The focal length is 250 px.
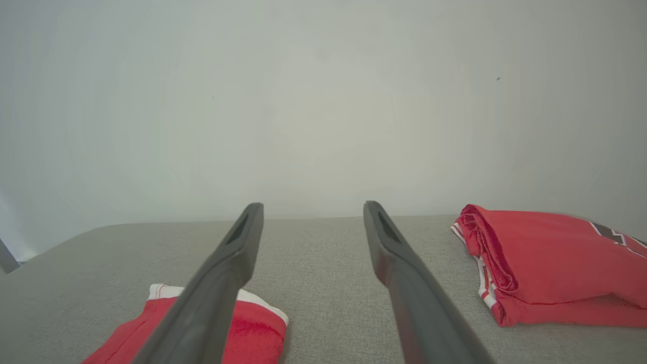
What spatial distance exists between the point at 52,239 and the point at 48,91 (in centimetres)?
49.7

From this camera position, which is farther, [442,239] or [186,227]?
[186,227]

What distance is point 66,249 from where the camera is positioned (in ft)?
1.589

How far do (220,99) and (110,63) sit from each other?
0.280 metres

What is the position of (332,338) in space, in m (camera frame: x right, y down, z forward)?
(0.008, 0.148, 0.228)

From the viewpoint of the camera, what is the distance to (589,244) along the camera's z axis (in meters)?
0.260

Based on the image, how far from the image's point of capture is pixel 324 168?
0.598 meters

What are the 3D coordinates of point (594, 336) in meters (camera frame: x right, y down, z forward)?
(0.239, 0.135, 0.198)

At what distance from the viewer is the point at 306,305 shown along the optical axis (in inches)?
10.61

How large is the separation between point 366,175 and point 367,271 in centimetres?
30.8

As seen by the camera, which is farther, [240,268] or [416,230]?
[416,230]

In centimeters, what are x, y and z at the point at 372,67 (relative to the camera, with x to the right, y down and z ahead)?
(9.6, -22.5, 51.9)

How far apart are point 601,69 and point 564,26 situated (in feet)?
0.357

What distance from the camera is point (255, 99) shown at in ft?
1.879

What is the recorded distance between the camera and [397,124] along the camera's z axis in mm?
543

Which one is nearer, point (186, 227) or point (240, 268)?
point (240, 268)

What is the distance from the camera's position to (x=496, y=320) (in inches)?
8.79

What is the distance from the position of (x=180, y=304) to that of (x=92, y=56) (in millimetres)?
802

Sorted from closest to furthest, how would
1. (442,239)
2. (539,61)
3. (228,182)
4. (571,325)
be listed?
1. (571,325)
2. (442,239)
3. (539,61)
4. (228,182)

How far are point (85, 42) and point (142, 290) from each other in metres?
0.618

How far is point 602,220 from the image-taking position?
20.80 inches

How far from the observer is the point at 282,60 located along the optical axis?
54.0 cm

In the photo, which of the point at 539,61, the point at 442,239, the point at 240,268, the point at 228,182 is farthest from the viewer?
the point at 228,182
